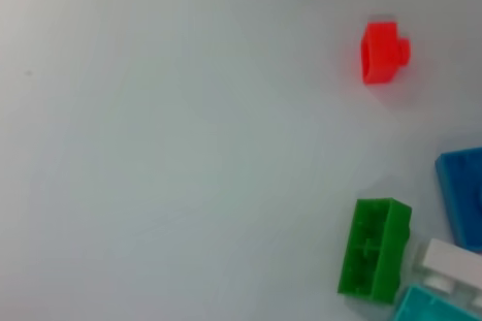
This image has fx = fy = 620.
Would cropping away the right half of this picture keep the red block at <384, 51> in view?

no

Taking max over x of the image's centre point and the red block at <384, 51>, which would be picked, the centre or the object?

the object

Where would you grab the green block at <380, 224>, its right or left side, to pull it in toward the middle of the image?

left

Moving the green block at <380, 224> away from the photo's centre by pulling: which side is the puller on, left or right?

right

